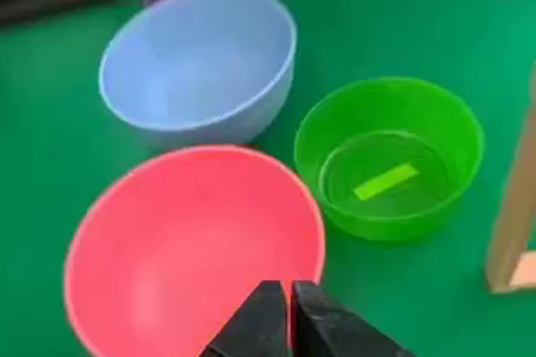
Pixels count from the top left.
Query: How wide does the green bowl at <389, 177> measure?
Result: Approximately 11.6 cm
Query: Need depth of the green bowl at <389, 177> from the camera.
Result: Approximately 38.5 cm
